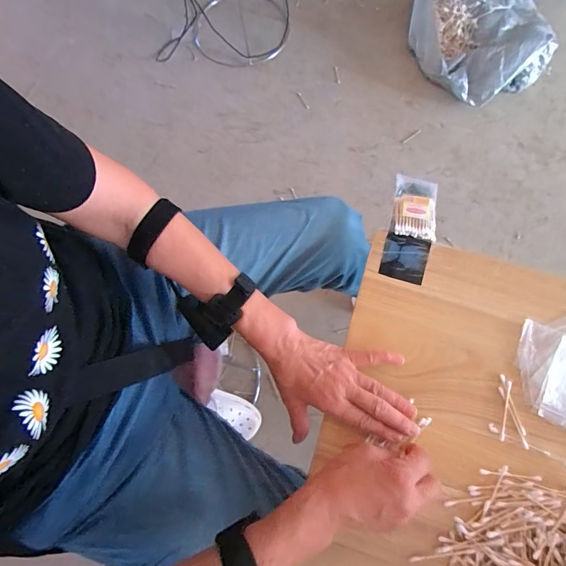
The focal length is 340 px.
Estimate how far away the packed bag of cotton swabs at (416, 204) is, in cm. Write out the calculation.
Opposite edges: (413, 178), (413, 238)
Actual size ≈ 9.0 cm
Apparent size = 238 − 178 = 60 px
Distance from the camera = focal length × actual size ÷ apparent size = 340 × 9.0 ÷ 60 = 51.0 cm
